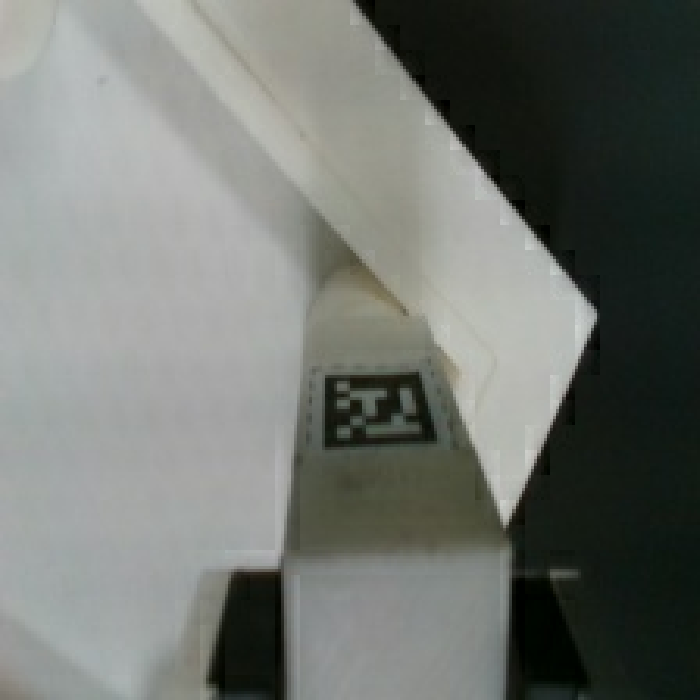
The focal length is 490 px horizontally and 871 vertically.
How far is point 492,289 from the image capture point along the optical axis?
130 millimetres

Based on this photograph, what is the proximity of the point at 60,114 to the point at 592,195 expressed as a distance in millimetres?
158

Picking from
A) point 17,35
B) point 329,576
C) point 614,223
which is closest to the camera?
point 329,576

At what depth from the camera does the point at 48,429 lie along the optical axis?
0.15 metres

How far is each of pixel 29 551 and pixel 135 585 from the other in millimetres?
34

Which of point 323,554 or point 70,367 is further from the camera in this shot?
point 70,367

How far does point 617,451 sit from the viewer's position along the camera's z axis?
175mm

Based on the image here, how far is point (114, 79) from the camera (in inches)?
5.43

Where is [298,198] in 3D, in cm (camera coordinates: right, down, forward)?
(-1.7, -2.5, 14.8)

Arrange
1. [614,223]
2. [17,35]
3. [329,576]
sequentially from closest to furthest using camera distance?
[329,576] → [17,35] → [614,223]

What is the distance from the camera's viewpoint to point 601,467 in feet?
0.58

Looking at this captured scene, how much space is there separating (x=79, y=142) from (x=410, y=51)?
0.314 feet

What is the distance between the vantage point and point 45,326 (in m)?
0.15

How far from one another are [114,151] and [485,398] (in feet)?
0.37

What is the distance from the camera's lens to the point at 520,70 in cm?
14.8

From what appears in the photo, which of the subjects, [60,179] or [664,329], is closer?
[60,179]

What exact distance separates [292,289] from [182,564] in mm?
66

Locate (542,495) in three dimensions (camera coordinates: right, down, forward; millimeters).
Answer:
(66, 30, 176)

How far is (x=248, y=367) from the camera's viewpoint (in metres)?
0.16

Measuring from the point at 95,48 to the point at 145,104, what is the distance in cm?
1.5

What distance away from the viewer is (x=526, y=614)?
0.08 m

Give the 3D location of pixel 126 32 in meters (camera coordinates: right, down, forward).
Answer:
(-0.063, -0.048, 0.136)

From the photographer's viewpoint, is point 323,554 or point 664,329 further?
point 664,329
